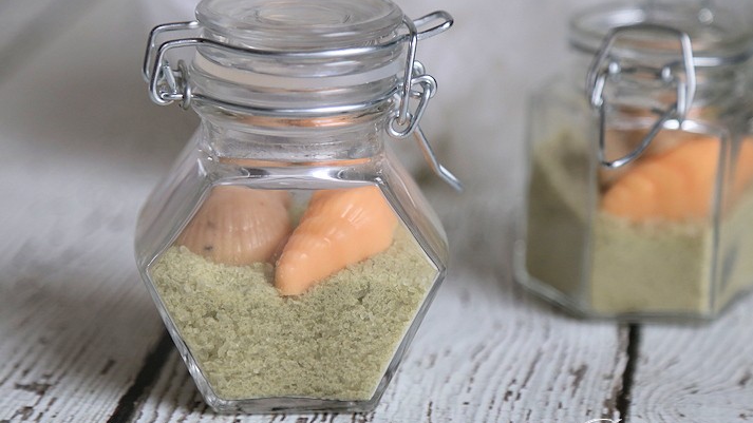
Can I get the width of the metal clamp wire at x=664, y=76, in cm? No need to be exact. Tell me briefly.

Probably around 3 centimeters.

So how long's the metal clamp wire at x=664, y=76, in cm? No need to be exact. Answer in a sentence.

It comes to about 4 centimeters.

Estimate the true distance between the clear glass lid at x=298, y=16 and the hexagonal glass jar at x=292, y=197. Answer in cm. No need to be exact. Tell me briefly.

About 4 centimeters.

